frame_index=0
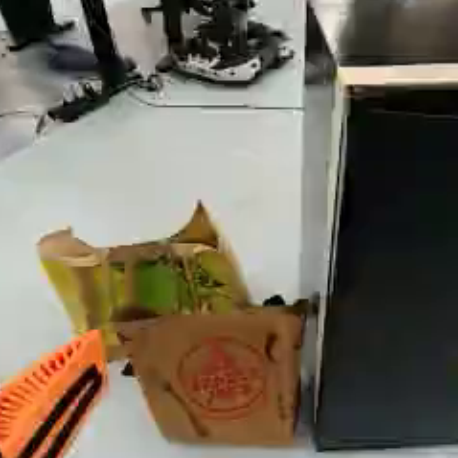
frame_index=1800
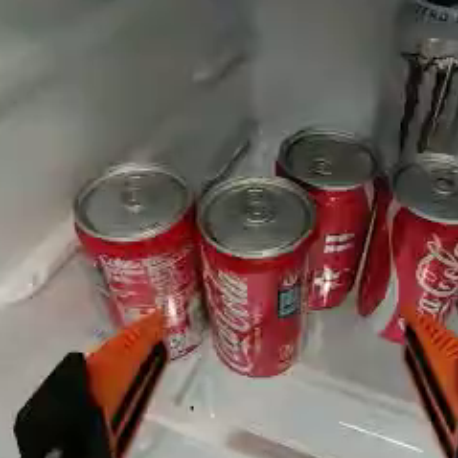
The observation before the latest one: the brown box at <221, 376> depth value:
35.6 in.
